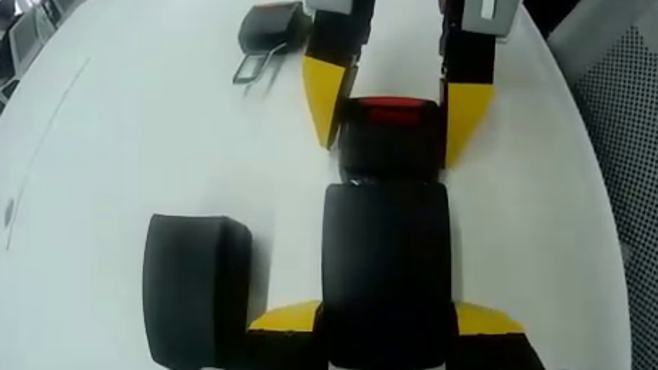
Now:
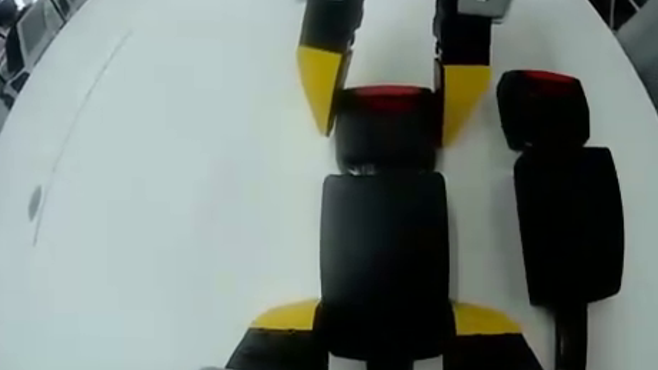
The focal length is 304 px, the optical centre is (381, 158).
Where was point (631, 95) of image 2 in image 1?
[551, 106]
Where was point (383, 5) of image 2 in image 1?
hidden
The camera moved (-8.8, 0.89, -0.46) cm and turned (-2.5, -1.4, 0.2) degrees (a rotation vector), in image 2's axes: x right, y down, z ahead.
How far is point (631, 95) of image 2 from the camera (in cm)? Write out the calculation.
Match in image 1: (551, 106)
Lens distortion: too large to triangulate
Depth ~ 18.9 cm
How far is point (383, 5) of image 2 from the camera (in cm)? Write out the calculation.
Match in image 1: hidden, so can't triangulate
Depth ~ 23.9 cm
